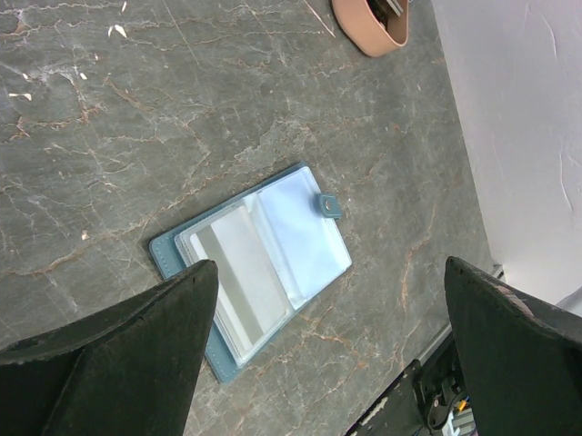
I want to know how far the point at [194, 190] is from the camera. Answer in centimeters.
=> 26.9 centimeters
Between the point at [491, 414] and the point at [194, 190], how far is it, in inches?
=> 8.6 inches
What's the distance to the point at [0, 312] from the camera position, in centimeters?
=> 19.0 centimeters
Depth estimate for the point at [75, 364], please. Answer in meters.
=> 0.071 meters
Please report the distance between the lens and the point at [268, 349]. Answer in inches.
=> 11.4 inches
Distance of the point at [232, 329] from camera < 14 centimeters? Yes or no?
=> no
